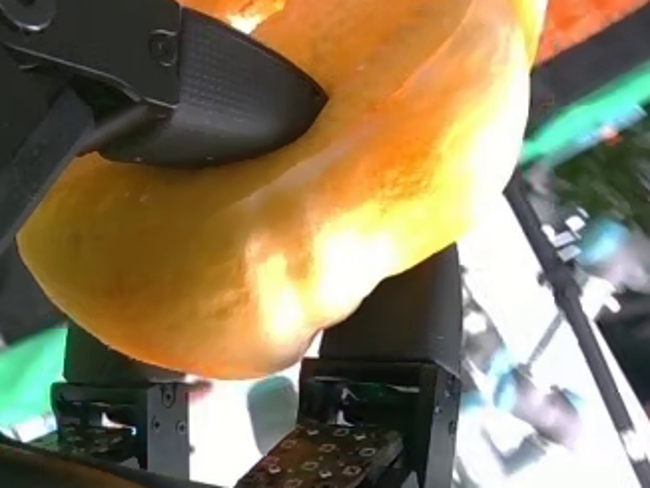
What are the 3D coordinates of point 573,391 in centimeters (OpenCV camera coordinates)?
(59.3, 35.4, 183.3)

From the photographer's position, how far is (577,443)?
178.9 centimetres

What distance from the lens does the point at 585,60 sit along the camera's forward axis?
0.996m

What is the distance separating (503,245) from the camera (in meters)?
2.099

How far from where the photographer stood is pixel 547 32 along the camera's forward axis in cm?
44.4

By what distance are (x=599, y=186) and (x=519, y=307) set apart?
2.392 m

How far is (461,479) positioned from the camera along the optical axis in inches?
70.15

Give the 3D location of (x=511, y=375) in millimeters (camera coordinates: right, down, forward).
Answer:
(435, 310, 1796)

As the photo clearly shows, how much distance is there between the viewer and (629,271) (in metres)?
1.651

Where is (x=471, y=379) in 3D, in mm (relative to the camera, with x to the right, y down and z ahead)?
(299, 279, 1572)

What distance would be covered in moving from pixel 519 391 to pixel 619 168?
2725 millimetres

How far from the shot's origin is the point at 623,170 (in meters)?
4.168

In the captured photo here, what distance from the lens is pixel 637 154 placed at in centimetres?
415.9

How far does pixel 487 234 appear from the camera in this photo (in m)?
2.097
